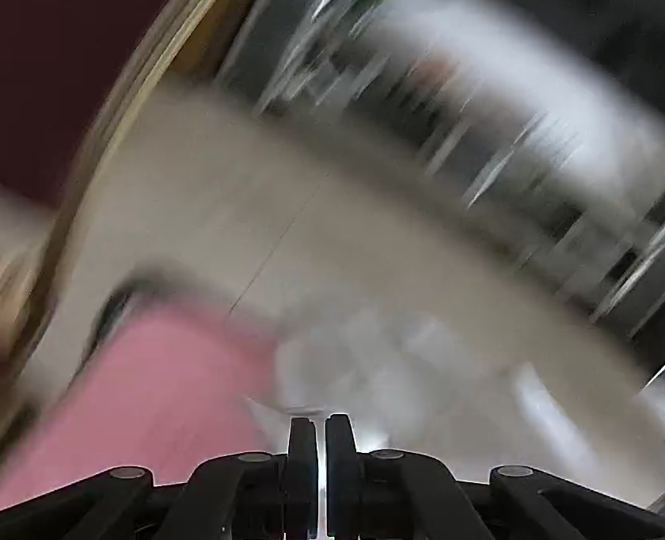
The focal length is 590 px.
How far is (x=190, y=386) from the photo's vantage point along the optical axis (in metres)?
0.512

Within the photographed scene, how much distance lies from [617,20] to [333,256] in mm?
1464

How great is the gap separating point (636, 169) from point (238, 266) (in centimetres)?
174.6

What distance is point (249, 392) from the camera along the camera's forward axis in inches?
21.23

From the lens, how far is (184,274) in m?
1.246

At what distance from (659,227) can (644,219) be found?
0.130m

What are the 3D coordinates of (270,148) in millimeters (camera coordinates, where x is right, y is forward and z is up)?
(-220, 2063, 432)

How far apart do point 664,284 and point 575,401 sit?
84.3 centimetres

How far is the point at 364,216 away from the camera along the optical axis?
201.0 cm

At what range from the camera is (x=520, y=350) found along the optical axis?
1830 millimetres

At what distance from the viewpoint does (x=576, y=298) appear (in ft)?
7.818

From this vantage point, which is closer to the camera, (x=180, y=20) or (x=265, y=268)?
(x=180, y=20)

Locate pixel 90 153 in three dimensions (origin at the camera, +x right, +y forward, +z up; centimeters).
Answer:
(-18.3, 41.6, 9.0)

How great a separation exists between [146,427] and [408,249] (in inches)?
62.56

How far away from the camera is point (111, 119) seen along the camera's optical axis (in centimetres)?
40.9

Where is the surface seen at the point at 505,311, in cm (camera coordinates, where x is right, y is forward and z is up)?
(60.5, 200.4, -14.3)

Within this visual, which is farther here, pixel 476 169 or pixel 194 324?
pixel 476 169

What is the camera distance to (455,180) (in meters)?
2.178

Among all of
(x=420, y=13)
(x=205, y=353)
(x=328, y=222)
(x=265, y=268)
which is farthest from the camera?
(x=420, y=13)

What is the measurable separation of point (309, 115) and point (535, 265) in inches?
44.09

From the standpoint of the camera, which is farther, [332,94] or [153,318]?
[332,94]

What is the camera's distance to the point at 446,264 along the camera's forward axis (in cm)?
205.0

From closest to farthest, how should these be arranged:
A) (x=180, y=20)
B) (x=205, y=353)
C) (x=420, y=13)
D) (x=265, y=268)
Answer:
(x=180, y=20), (x=205, y=353), (x=265, y=268), (x=420, y=13)
